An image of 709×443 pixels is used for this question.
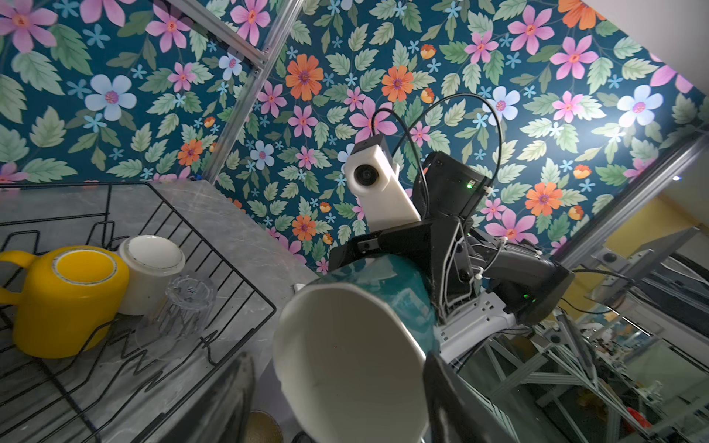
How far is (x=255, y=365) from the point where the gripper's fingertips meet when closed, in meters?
0.428

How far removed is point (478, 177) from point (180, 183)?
76.8 cm

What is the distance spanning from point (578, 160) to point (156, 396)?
1.002 metres

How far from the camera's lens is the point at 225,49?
0.625 meters

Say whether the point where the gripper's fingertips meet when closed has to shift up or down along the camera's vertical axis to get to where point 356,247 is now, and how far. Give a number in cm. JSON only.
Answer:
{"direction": "up", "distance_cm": 2.8}

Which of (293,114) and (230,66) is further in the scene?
(293,114)

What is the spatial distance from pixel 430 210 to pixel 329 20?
683 millimetres

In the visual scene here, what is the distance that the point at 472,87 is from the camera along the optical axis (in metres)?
0.663

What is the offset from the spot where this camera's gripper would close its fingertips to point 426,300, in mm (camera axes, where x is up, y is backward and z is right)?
(7, -57, 54)

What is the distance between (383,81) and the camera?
2.312 ft

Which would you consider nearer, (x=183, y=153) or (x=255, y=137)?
(x=183, y=153)

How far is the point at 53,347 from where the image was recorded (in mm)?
278

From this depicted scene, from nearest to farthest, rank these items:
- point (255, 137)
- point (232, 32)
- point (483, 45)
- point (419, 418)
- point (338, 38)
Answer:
point (419, 418)
point (232, 32)
point (483, 45)
point (338, 38)
point (255, 137)

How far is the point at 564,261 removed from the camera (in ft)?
2.244

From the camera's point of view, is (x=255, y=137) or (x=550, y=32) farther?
(x=255, y=137)

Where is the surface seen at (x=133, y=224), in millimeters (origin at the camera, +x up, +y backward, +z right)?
(0, -516, -431)

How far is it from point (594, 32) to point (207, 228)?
105.1 cm

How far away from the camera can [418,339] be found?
0.395 feet

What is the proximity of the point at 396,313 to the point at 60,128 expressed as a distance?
0.647m

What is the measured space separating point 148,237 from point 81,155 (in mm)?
297

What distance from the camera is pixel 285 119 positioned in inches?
30.97

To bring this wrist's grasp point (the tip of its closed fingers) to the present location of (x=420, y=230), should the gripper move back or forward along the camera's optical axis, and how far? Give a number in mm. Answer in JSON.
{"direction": "forward", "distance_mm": 120}

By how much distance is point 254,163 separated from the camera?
0.840 metres

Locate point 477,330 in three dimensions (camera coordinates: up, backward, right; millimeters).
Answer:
(-183, -457, 254)

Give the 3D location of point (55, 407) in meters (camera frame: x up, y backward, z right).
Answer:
(-0.188, -0.270, -0.312)

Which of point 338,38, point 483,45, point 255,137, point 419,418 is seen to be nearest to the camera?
point 419,418

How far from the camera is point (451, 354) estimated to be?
1.534ft
